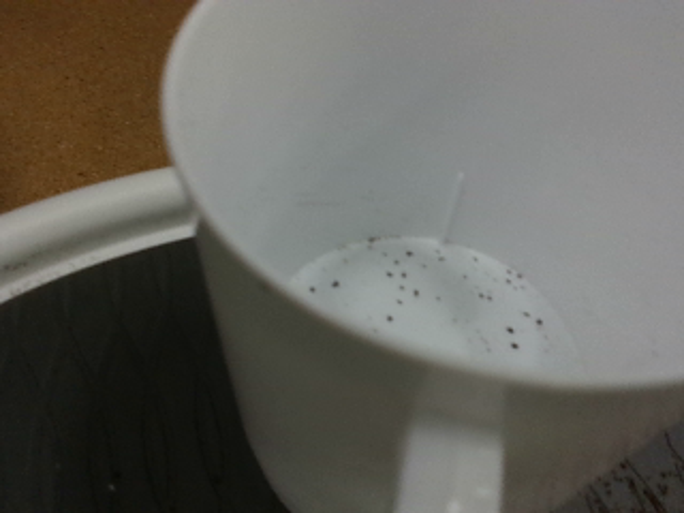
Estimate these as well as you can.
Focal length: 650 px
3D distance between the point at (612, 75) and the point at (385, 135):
3.9 cm
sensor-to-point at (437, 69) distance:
11.1 cm
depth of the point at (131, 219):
14.9 cm
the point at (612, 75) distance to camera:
10.9 cm
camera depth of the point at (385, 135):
11.9 cm
